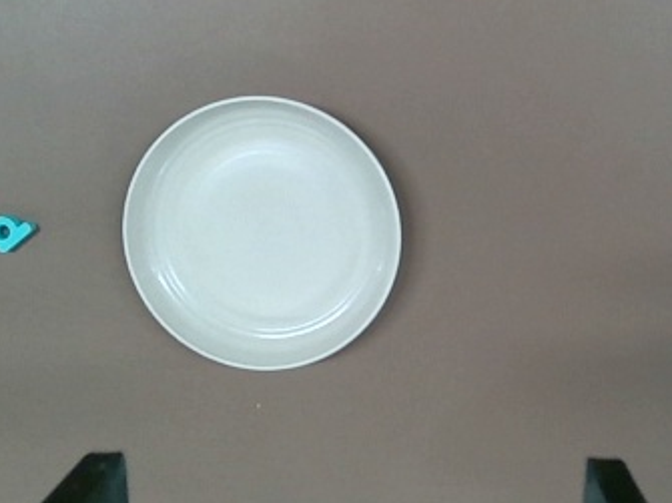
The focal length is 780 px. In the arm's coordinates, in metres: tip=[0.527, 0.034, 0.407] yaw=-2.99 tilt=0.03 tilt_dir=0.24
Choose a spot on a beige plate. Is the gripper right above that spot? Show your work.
Beige plate: at (263, 231)
Spot straight below the gripper: (409, 209)
Offset right in the image ≈ -0.107 m
Offset up in the image ≈ -0.015 m
Image right, in the arm's axes = (cos(yaw), sin(yaw)) = (cos(-2.99), sin(-2.99)) = (-0.989, -0.151)
Image up, in the arm's axes = (-sin(yaw), cos(yaw)) = (0.151, -0.989)
Move = offset right · image right + offset up · image up = -0.107 · (-0.989, -0.151) + (-0.015) · (0.151, -0.989) = (0.104, 0.031) m
Target = tip + move = (0.527, 0.034) + (0.104, 0.031) = (0.631, 0.065) m
Length of the move = √(0.104² + 0.031²) = 0.109 m
Lined up (within 0.02 m)? 0.109 ≥ 0.02, so no
